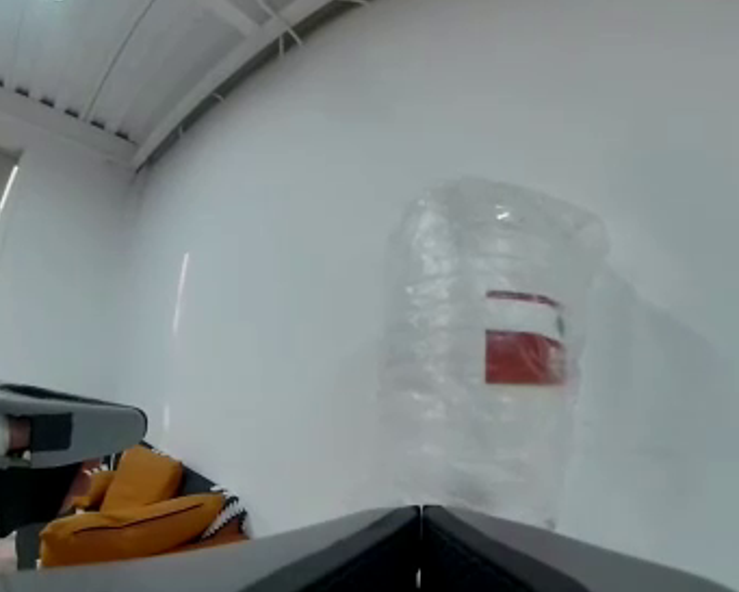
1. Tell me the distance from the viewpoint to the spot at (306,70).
Around 143.6 cm
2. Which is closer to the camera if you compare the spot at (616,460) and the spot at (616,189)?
The spot at (616,460)
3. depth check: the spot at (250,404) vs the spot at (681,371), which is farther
The spot at (250,404)
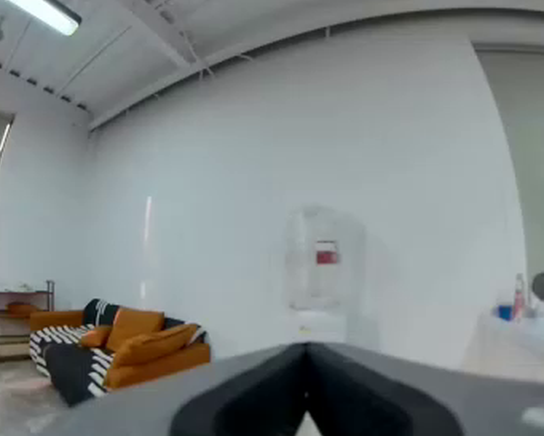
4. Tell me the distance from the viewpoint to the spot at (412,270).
Around 108.4 cm
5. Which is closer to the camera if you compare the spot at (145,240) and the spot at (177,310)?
The spot at (177,310)
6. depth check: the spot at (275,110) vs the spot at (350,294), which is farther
The spot at (275,110)
